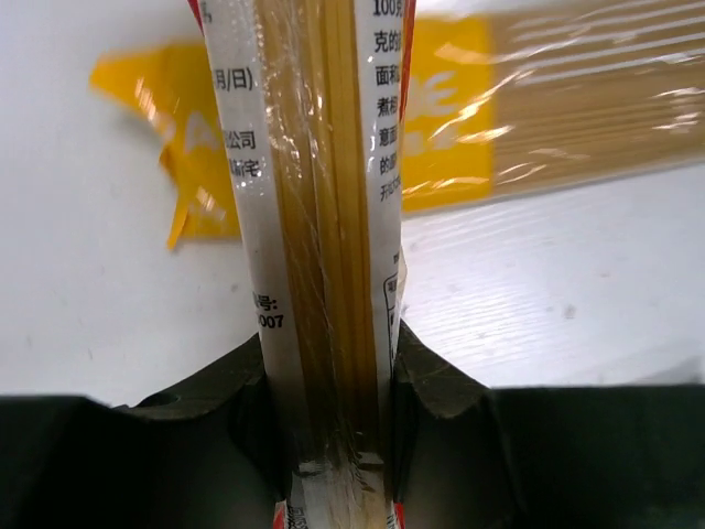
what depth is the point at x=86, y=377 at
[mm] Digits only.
221
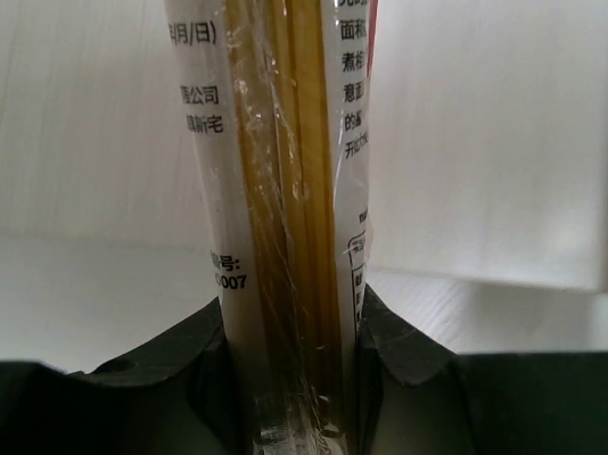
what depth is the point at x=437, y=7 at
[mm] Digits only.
172
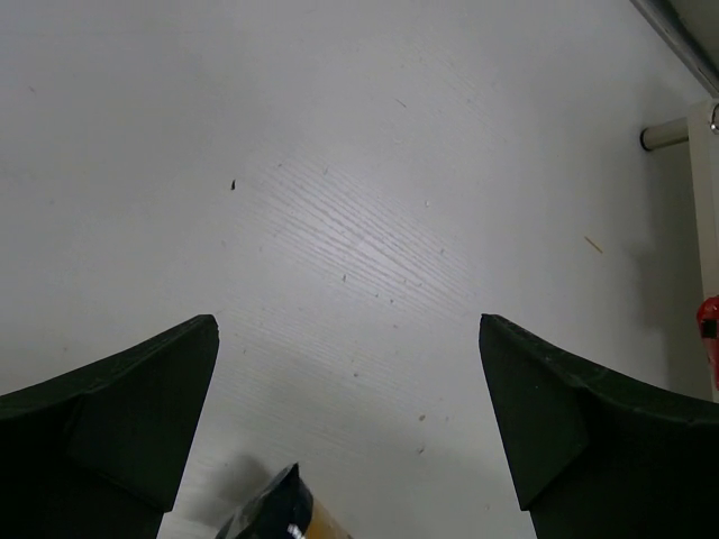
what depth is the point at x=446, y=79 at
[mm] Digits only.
367
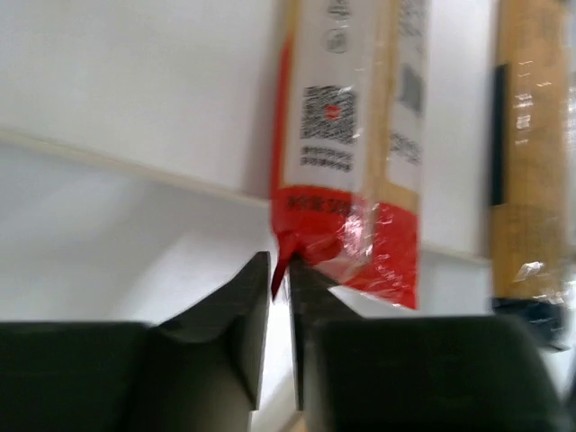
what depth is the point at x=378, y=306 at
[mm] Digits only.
261
